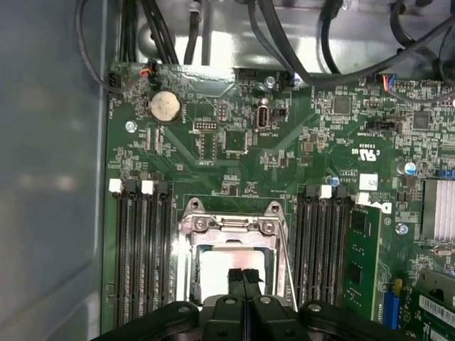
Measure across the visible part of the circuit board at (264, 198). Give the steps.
Actual size ~ 22.6 cm
Edge pixels: (106, 198), (424, 198)
Size in pixels = 424 - 106 = 318 px
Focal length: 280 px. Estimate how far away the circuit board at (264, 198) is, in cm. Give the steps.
Distance from the camera = focal length * actual size / size in pixels = 280 * 22.6 / 318 = 19.9 cm
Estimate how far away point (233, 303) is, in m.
0.109
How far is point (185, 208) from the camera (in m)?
0.197
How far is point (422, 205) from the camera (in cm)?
20.1
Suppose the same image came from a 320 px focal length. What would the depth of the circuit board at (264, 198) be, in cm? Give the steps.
Distance from the camera = focal length * actual size / size in pixels = 320 * 22.6 / 318 = 22.7 cm
